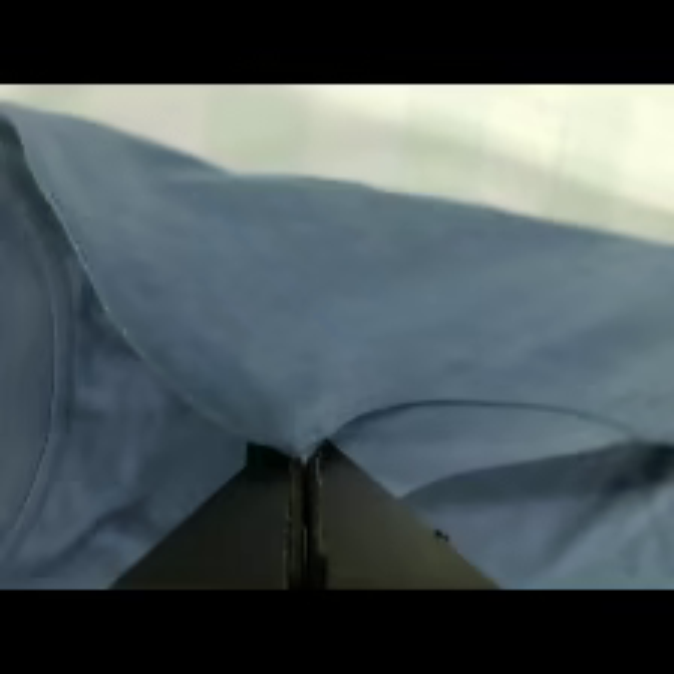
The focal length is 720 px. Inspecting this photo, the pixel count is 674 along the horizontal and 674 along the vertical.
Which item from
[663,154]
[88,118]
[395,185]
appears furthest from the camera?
[663,154]

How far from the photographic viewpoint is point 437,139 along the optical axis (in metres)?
0.289

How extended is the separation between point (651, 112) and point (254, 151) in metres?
0.194

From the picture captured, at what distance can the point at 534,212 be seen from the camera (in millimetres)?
312

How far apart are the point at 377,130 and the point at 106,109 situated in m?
0.101

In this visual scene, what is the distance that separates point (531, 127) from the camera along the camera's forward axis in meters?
0.306

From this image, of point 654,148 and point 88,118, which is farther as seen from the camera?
point 654,148

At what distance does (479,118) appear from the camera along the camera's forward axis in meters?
0.295

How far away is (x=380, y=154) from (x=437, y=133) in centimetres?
2.7

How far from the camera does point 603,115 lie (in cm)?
32.1

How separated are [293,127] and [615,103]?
156 millimetres

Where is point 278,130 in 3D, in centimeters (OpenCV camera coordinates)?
(-1.3, -7.9, 26.2)

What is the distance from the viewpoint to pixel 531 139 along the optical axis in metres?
0.307

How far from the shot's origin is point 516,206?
1.012 feet

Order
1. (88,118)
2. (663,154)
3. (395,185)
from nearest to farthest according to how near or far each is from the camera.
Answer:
(88,118) → (395,185) → (663,154)

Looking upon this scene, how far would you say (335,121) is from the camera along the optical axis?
270mm

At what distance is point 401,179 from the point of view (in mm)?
284

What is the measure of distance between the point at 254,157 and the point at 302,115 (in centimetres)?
2.5

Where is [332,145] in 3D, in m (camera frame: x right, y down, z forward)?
(0.007, -0.076, 0.271)

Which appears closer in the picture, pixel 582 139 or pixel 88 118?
pixel 88 118

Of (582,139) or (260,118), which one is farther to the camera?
(582,139)

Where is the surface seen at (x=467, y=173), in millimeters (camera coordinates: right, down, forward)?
(63, -72, 298)

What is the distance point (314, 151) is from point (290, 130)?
1.2cm
